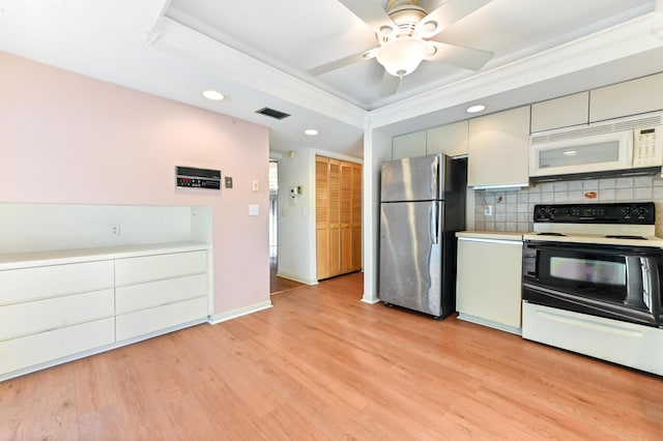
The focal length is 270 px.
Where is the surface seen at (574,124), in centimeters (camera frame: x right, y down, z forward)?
(207, -82, 227)

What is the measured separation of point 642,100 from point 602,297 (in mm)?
1514

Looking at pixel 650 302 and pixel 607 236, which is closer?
pixel 650 302

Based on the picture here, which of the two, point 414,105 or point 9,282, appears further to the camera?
point 414,105

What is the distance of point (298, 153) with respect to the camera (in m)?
4.40

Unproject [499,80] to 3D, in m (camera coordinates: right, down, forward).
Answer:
(1.41, -1.18, 2.23)

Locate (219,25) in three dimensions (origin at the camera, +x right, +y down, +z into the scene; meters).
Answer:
(-0.77, -1.33, 1.81)

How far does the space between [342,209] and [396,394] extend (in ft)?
11.0

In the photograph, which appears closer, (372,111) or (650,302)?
(650,302)

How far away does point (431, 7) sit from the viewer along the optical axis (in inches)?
65.6

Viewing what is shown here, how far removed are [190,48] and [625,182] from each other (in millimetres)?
3609

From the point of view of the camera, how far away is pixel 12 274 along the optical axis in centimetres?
182

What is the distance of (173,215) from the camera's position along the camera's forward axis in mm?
3070

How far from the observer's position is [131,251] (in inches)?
92.9

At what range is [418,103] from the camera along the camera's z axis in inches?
109

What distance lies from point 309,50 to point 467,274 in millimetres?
2552

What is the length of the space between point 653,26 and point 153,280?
4.07 m

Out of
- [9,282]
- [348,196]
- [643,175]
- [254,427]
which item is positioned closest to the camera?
[254,427]

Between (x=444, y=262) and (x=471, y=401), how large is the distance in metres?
1.40

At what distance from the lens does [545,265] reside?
7.44 ft

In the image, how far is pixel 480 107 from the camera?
2.54 m

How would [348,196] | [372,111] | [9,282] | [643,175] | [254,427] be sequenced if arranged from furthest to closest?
[348,196] → [372,111] → [643,175] → [9,282] → [254,427]

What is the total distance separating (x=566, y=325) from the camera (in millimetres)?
2154
